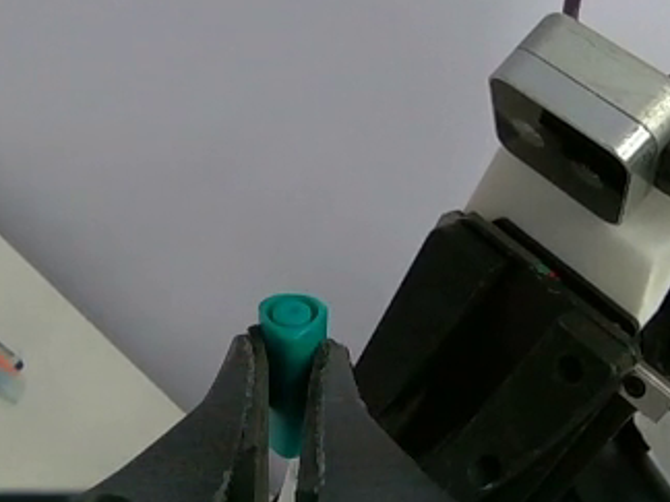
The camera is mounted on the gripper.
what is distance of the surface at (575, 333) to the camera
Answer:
~7.8 in
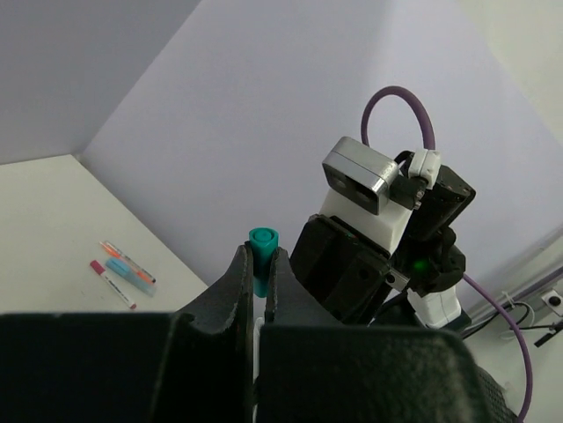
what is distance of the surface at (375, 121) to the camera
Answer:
~31.7 in
